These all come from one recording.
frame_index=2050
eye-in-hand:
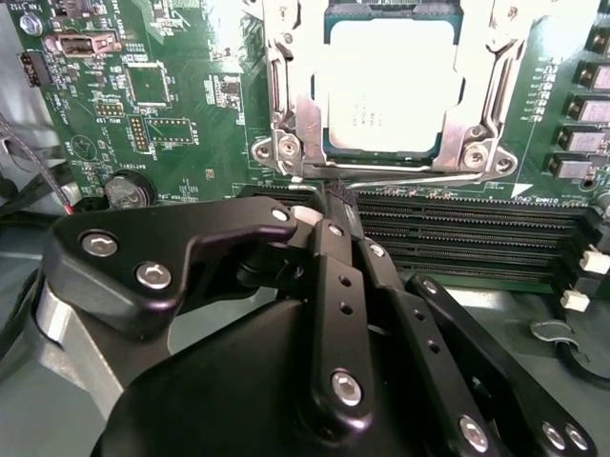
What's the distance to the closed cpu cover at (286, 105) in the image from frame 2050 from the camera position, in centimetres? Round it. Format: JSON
{"result_cm": 14}
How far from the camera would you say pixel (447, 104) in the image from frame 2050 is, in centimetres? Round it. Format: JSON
{"result_cm": 13}
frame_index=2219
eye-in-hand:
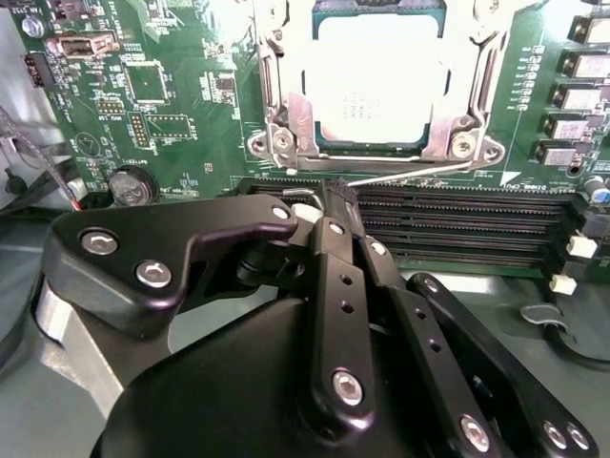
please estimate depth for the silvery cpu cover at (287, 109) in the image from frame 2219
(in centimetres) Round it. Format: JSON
{"result_cm": 14}
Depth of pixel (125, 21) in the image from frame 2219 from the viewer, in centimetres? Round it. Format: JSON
{"result_cm": 14}
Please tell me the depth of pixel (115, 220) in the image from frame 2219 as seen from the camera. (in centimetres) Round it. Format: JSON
{"result_cm": 8}
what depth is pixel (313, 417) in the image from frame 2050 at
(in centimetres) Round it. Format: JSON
{"result_cm": 6}
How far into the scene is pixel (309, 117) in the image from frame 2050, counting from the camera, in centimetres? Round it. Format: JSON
{"result_cm": 14}
